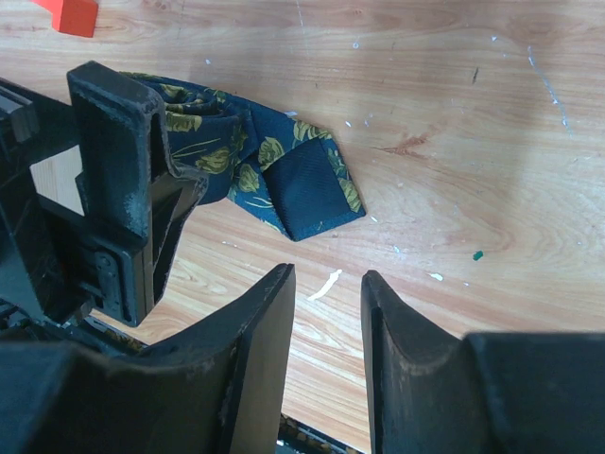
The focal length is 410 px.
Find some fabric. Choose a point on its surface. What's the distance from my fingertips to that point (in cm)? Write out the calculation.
Where the fingertips would meet: at (325, 273), depth: about 14.9 cm
Fabric: at (269, 158), depth: about 24.2 cm
Ahead = object depth - fingertip depth = 24.2 - 14.9 = 9.3 cm
Right of the fingertips: about -3.7 cm
Down from the fingertips: about -5.7 cm
Straight-line distance = sqrt(ahead^2 + right^2 + down^2) = sqrt(9.3^2 + (-3.7)^2 + (-5.7)^2) = 11.5 cm
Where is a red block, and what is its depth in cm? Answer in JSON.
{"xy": [71, 19], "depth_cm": 28.2}
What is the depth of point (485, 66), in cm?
18.7
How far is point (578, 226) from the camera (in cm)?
18.4
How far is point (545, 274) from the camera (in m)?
0.195
